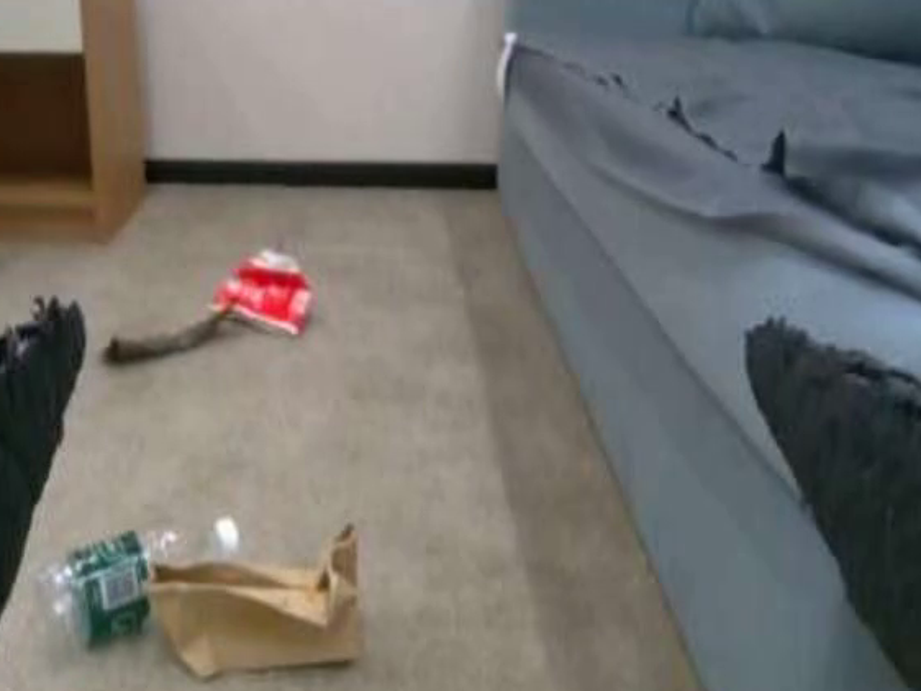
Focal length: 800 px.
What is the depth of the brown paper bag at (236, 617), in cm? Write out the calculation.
Actual span: about 16.1 cm
Endpoints: (165, 632), (355, 593)
Apparent span = sqrt((355 - 165)^2 + (632 - 593)^2) = 194 px
Depth = focal length * actual span / apparent span = 800 * 16.1 / 194 = 66.4 cm
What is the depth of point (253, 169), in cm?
189.8
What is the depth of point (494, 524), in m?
0.838
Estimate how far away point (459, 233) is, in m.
1.619
